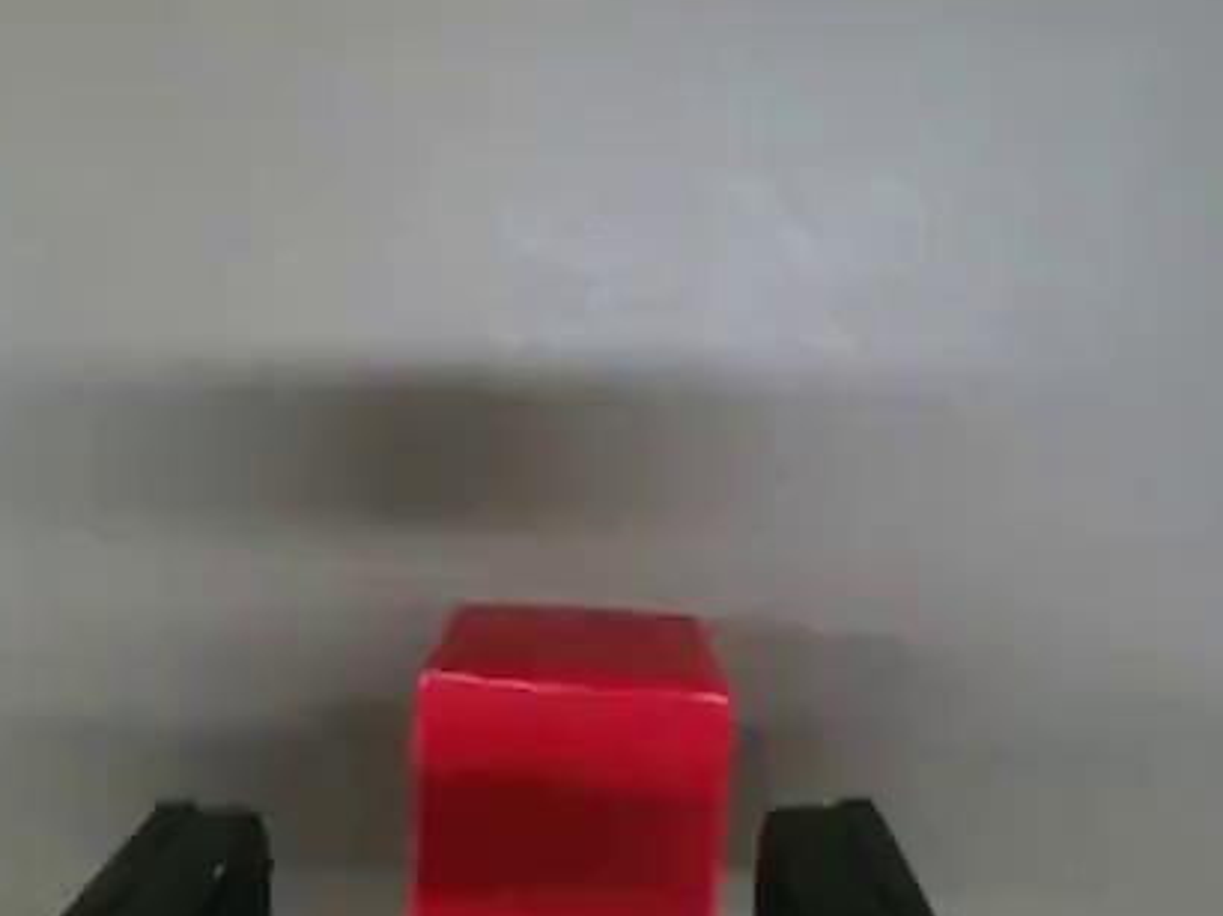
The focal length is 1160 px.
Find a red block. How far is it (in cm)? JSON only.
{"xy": [574, 723], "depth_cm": 17.3}
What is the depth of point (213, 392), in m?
0.218
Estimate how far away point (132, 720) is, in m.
0.225
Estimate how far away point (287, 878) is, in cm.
22.9
